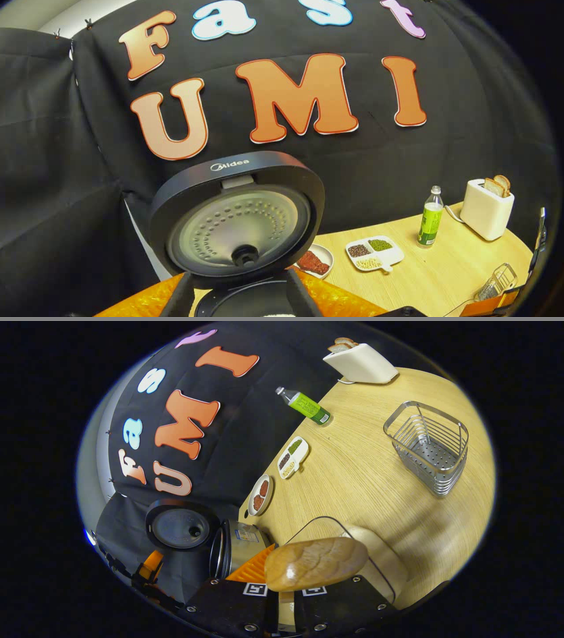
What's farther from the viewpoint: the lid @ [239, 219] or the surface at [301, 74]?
The surface at [301, 74].
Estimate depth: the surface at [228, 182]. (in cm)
Approximately 19.8 centimeters.
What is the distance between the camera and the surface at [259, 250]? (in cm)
About 29.9 centimeters from the camera.
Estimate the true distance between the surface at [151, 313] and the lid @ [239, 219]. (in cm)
My estimate is 18.9 centimeters.
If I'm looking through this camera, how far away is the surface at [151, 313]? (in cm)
The camera is 6.3 centimeters from the surface at [151, 313].
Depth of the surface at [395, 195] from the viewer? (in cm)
The camera is 67.6 centimeters from the surface at [395, 195].
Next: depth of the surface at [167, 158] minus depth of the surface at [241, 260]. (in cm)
The surface at [167, 158] is farther by 46.3 centimeters.
